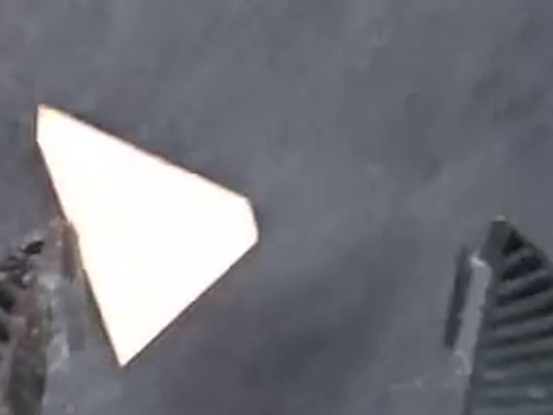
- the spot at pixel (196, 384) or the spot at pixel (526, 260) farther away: spot at pixel (196, 384)
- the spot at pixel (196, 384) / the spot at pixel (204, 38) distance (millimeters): 63
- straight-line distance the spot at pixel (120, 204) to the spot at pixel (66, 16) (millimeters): 31
